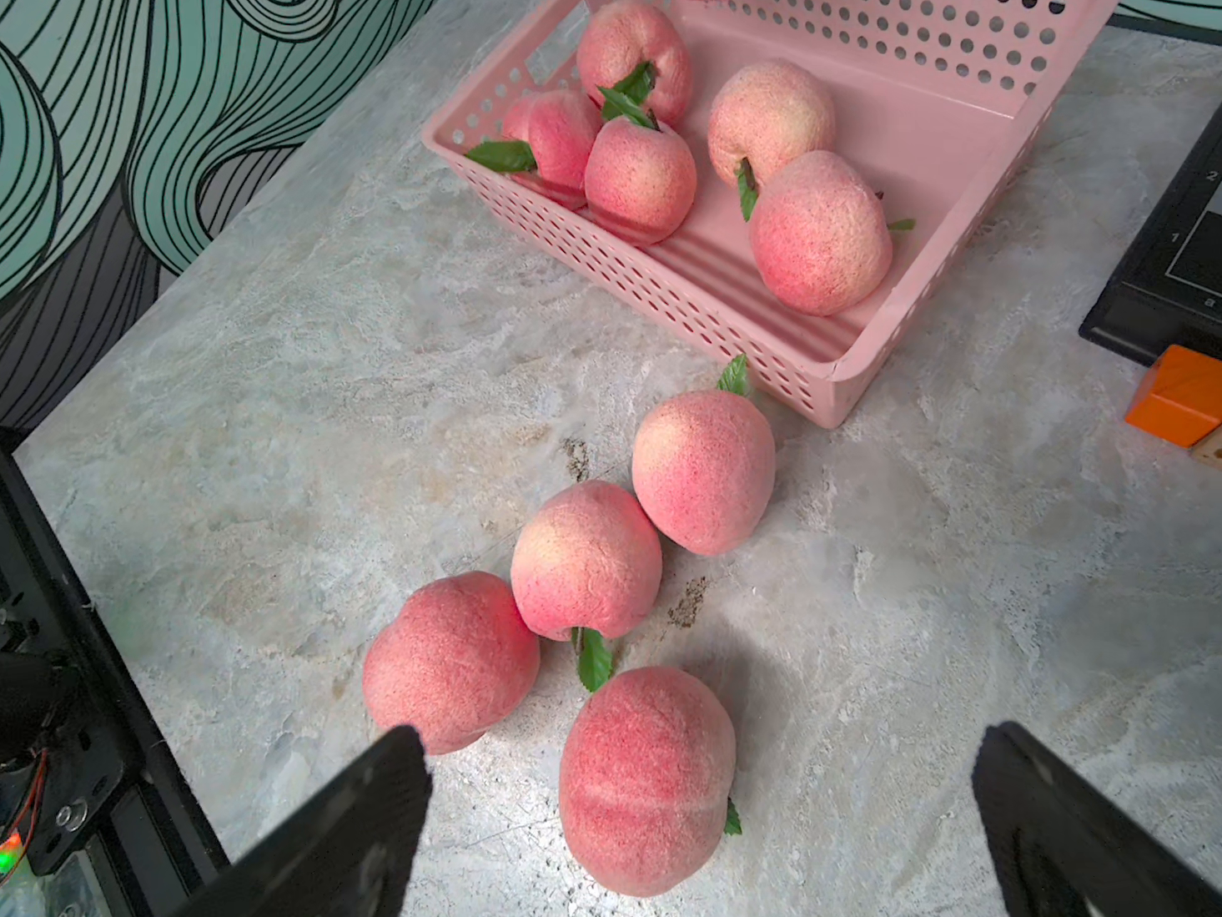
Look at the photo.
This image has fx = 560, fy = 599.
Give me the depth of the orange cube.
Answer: Maybe 10.0 inches.
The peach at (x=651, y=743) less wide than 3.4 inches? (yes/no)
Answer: Yes
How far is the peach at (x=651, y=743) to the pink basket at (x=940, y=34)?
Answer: Approximately 16.2 inches.
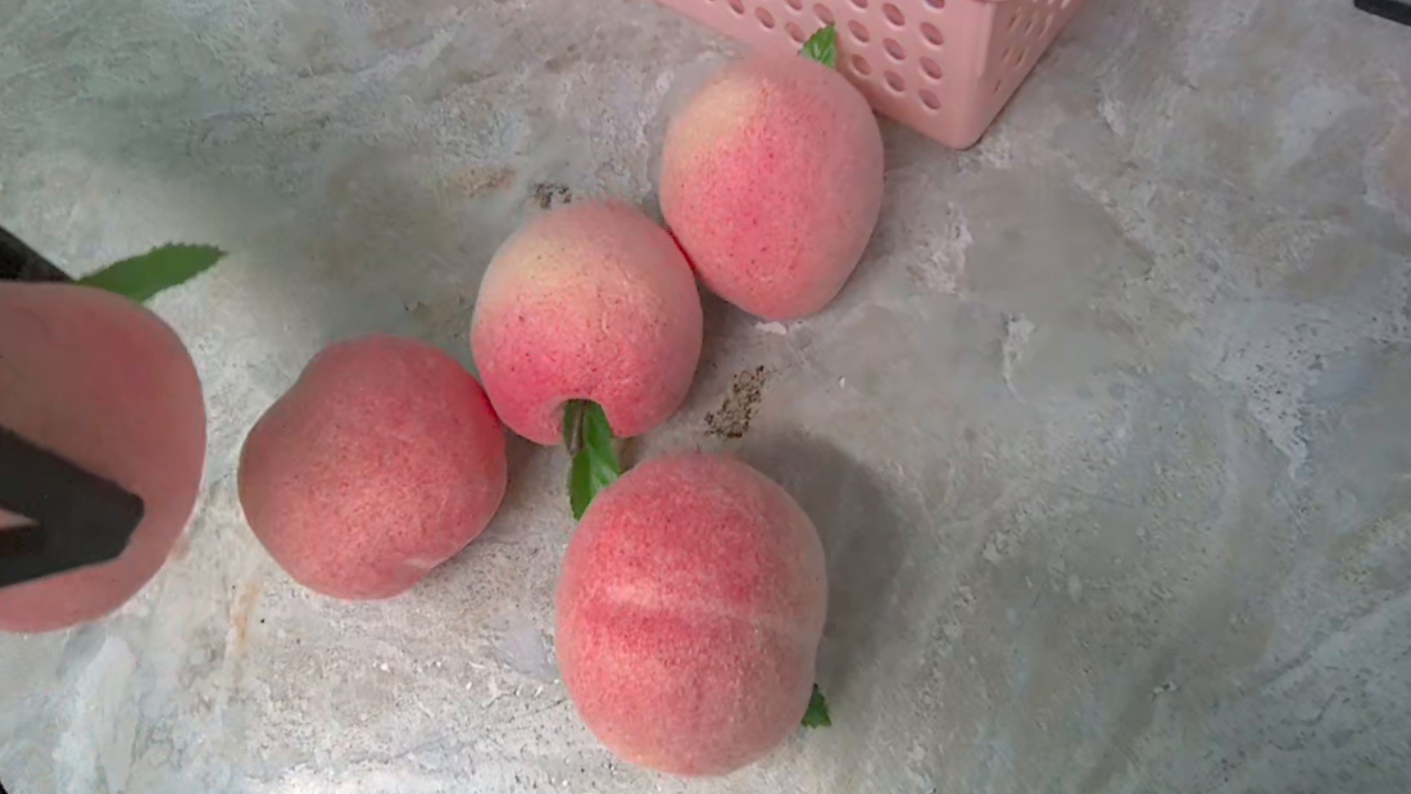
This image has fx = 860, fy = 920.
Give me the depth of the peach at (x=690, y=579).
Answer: Maybe 8.2 inches.
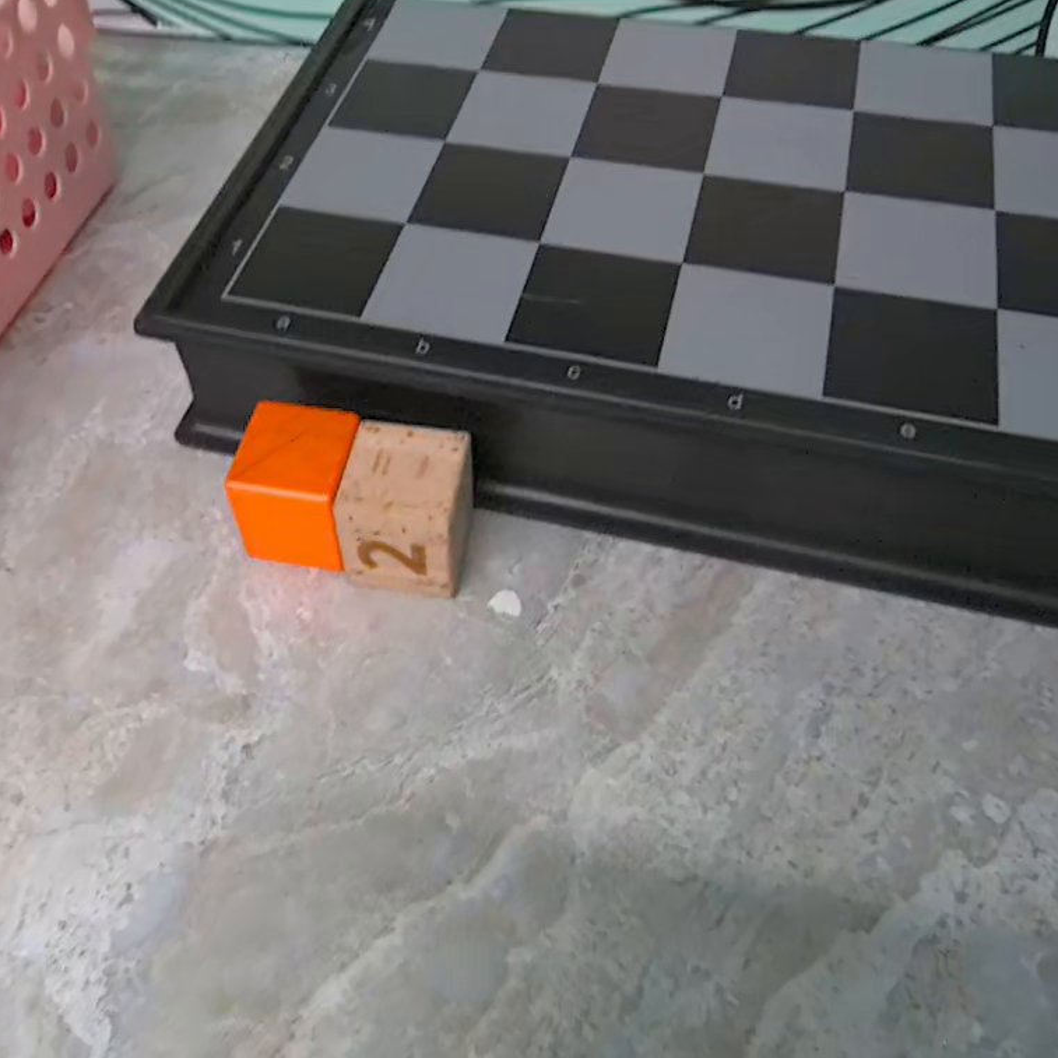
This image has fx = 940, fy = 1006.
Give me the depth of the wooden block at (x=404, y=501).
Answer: Maybe 9.1 inches.
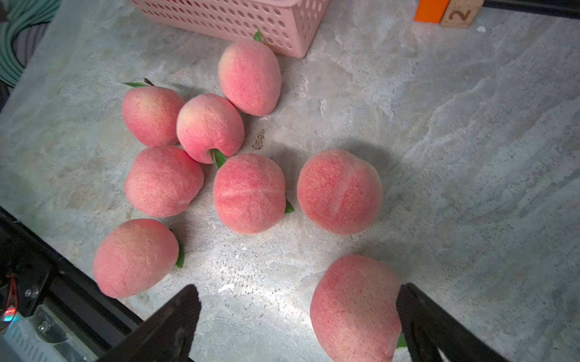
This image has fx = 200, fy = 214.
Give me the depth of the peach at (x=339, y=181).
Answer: Maybe 6.5 inches.
